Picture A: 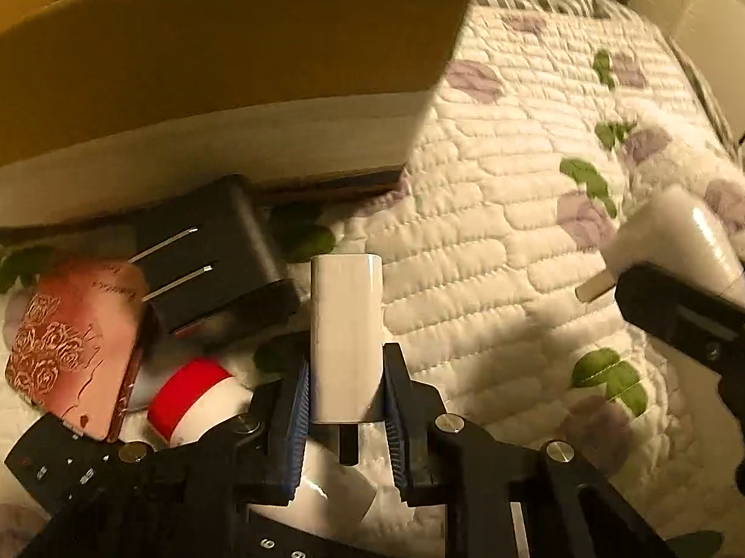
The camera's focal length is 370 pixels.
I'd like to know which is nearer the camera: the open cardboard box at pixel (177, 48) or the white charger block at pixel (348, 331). open cardboard box
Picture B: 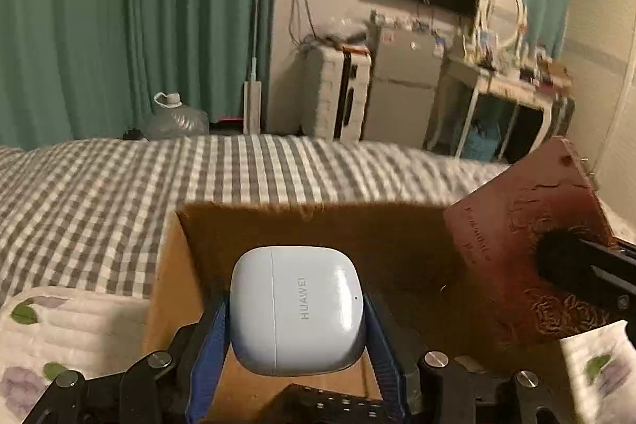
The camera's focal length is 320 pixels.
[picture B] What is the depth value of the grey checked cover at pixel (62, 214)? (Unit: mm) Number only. 276
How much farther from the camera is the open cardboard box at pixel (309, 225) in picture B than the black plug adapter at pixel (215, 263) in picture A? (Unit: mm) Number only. 94
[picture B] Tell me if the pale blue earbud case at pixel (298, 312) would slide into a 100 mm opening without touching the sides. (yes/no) yes
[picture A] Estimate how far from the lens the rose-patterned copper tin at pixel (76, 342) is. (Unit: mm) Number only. 106
